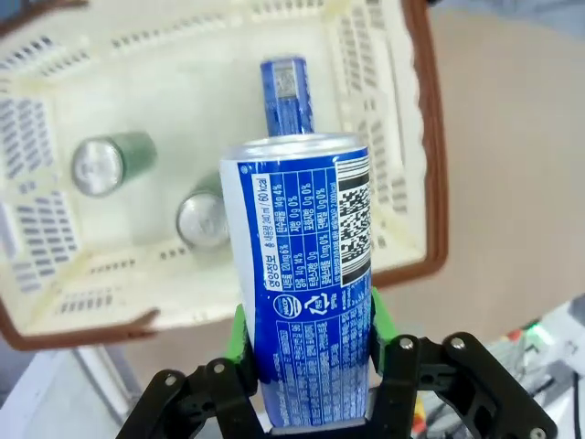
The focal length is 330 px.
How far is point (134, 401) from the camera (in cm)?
157.0
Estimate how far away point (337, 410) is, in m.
0.120
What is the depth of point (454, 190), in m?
0.450
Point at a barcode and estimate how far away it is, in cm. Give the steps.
Location: (354, 221)
Opposite edges: (352, 160), (356, 279)
Apparent span = √((356 - 352)² + (279 - 160)²) = 119 px
Actual span ≈ 4.0 cm
Depth = focal length × actual span / apparent span = 330 × 4.0 / 119 = 11.1 cm
